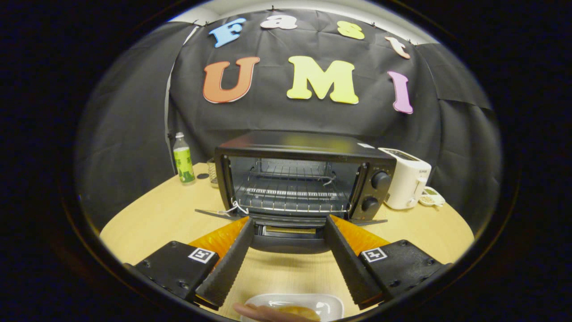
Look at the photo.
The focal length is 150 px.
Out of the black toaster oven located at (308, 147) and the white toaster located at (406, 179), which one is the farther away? the white toaster
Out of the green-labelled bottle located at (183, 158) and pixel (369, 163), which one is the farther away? the green-labelled bottle located at (183, 158)
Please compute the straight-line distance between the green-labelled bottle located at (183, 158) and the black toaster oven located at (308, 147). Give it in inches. 16.6 inches
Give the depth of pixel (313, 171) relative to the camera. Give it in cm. 45.5 centimetres
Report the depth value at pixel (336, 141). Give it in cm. 31.6 centimetres
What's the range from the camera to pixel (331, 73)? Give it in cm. 57.5 centimetres
